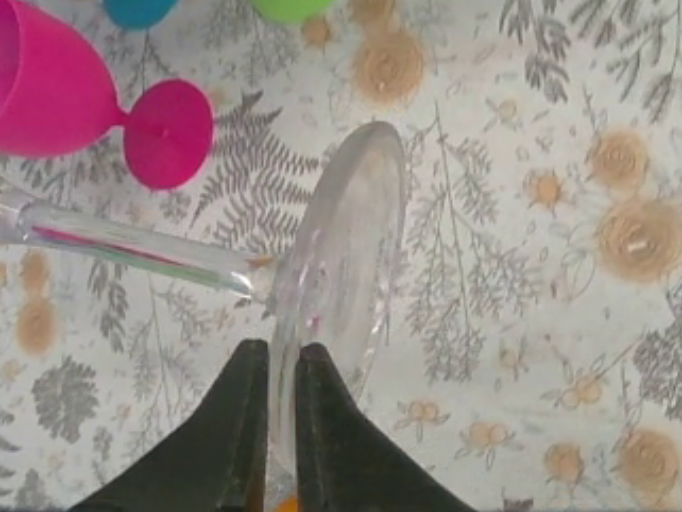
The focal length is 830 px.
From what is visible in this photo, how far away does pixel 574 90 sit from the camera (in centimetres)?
43.4

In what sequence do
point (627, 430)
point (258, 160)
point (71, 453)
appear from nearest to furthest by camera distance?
point (627, 430)
point (258, 160)
point (71, 453)

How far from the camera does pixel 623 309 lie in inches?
16.31

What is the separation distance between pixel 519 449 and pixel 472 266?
98mm

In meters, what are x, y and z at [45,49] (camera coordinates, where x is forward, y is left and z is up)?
(0.403, 0.147, 0.102)

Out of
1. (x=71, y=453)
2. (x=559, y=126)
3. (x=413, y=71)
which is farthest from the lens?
(x=71, y=453)

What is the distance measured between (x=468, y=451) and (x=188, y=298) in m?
0.20

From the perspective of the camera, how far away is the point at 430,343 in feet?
1.50

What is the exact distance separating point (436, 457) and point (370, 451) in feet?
1.20

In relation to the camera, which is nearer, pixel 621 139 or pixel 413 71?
pixel 621 139

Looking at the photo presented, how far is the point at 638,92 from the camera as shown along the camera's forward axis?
0.42m

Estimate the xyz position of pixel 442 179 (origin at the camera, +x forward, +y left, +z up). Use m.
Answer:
(0.463, -0.056, 0.042)

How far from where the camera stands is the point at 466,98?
46.0 cm

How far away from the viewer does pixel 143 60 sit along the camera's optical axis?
569mm

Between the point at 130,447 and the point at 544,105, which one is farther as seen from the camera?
the point at 130,447

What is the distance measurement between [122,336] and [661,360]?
0.34m

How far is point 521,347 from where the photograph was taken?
0.43m

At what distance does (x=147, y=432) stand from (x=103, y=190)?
0.561 ft

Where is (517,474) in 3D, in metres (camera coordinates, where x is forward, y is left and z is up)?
(0.430, -0.090, -0.113)

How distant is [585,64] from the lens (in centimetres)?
43.3

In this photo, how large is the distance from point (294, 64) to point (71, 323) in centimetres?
24.1

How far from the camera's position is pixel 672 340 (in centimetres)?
40.3
